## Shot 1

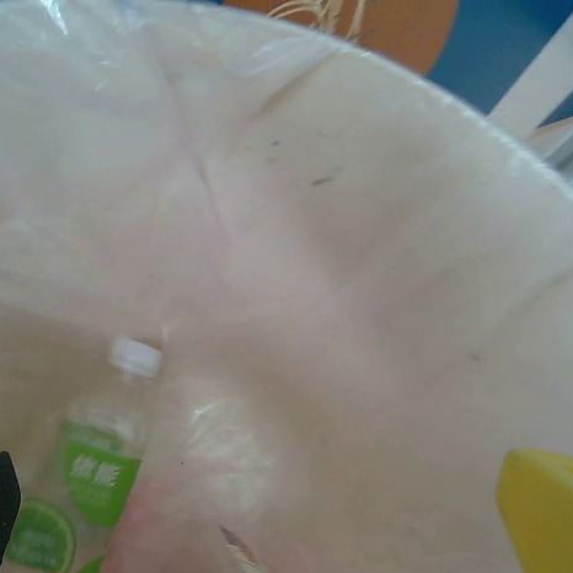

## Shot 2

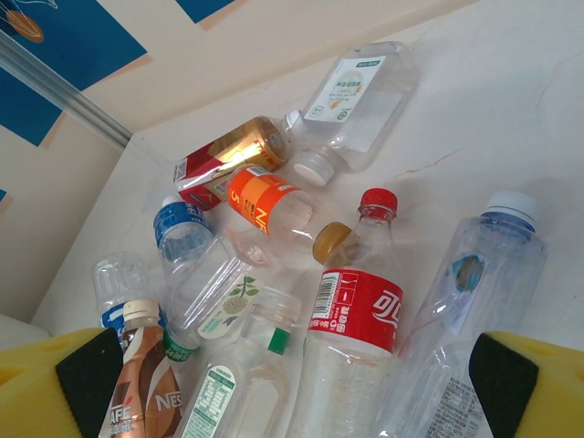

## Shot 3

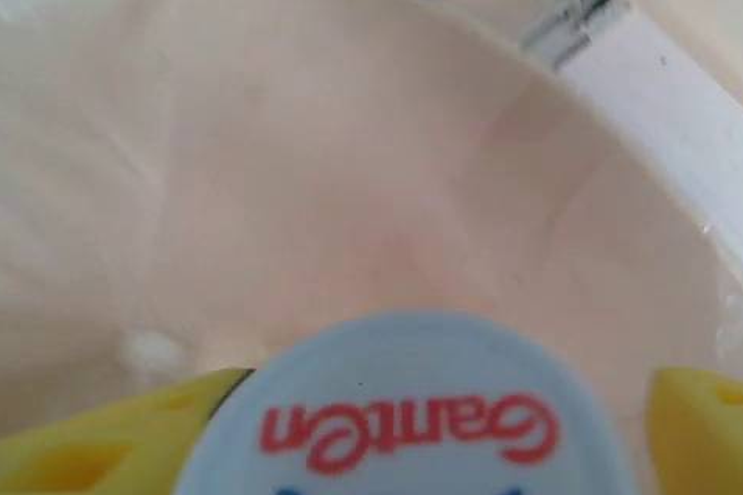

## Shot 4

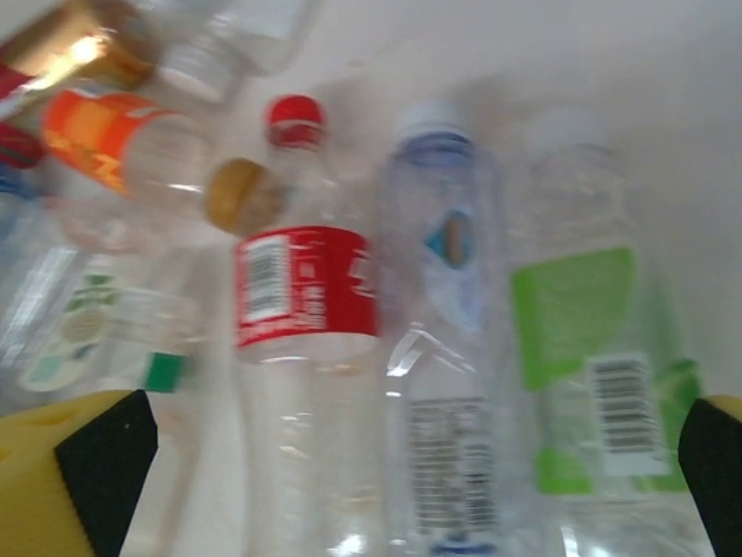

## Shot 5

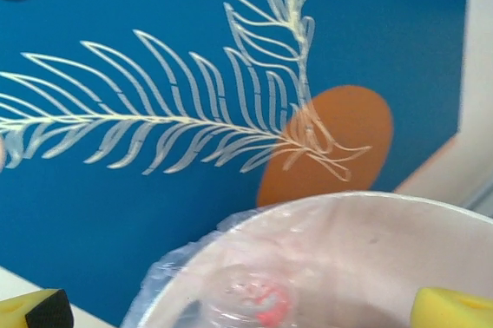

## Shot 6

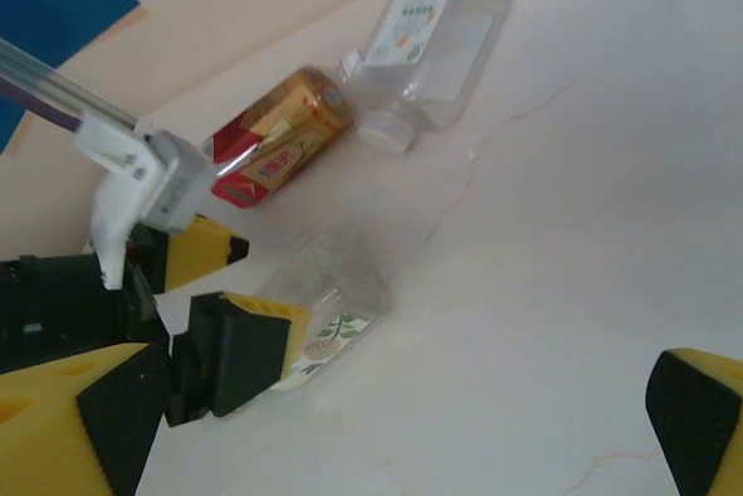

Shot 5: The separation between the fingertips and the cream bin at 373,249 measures 0.19 m.
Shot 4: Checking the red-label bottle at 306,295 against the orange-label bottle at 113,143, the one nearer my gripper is the red-label bottle.
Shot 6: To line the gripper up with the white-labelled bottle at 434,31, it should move 0.02 m right and 0.02 m up.
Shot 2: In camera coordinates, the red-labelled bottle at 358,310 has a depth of 0.24 m.
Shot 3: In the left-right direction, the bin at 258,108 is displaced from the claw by 0.05 m left.
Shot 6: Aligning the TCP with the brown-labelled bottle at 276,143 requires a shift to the left.
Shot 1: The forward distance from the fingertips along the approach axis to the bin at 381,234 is 0.10 m.
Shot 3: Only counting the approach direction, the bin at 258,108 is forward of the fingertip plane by 0.07 m.
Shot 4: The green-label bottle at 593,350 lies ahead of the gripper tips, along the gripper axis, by 0.06 m.
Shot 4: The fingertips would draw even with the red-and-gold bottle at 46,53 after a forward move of 0.29 m.
